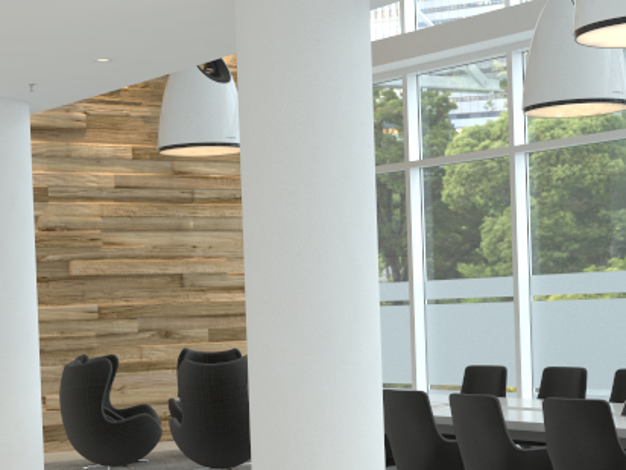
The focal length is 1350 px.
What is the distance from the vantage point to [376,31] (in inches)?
654

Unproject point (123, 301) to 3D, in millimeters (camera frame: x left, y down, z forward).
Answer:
(2217, 784, 15700)

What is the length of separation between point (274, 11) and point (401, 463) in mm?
3943

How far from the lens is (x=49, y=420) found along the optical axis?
15010mm

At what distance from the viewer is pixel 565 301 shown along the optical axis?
14377 mm

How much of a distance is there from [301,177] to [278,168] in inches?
4.7

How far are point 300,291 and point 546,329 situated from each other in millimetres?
8679

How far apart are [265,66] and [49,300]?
9.30 metres

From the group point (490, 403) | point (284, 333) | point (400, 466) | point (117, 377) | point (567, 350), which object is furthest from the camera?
point (117, 377)

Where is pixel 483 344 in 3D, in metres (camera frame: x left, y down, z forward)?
(-1.93, 1.24, 15.24)

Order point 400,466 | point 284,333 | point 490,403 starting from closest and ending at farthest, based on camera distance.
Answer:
point 284,333, point 490,403, point 400,466

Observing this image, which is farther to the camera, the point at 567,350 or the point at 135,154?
the point at 135,154

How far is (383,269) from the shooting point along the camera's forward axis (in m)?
16.5

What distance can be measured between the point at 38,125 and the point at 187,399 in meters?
4.97

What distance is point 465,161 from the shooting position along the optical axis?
15.5 metres

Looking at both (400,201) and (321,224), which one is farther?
(400,201)

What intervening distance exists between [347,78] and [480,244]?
9.08 metres

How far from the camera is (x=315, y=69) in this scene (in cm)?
637

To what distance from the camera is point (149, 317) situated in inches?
625

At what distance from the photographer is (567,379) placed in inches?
446

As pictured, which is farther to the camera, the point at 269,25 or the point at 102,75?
the point at 102,75

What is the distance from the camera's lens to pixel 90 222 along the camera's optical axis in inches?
611

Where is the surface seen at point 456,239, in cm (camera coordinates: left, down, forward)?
(-164, 6, 1559)
